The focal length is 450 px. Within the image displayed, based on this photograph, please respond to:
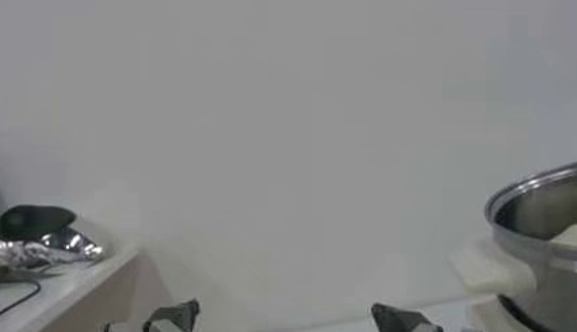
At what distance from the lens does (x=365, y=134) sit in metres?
0.68

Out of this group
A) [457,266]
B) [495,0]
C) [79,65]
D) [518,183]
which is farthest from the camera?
[79,65]

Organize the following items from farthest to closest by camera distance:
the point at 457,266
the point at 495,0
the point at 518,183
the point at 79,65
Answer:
the point at 79,65
the point at 495,0
the point at 518,183
the point at 457,266

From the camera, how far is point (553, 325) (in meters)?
0.30

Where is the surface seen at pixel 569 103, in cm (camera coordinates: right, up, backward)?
(39.2, 8.6, -64.3)

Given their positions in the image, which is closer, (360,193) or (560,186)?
(560,186)

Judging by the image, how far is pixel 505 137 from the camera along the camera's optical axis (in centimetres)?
65.8

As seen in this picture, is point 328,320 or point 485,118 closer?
point 485,118

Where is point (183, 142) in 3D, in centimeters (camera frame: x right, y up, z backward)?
(-16.7, 3.6, -70.6)

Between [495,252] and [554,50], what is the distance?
1.372 feet

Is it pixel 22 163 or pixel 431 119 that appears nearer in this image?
pixel 431 119

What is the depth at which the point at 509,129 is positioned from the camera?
656mm

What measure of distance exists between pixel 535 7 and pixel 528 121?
6.02 inches

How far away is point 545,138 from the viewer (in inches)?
25.69

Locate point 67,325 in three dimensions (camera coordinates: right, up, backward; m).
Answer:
(-0.400, -0.288, -0.765)

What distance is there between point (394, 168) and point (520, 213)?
0.26 meters

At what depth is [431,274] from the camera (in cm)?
69.1

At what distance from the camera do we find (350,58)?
2.194 feet

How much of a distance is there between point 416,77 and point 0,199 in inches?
28.01

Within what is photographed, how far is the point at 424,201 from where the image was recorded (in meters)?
0.68

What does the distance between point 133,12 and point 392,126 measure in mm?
431

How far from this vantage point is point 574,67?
63.7 centimetres

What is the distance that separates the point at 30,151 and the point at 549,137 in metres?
0.81
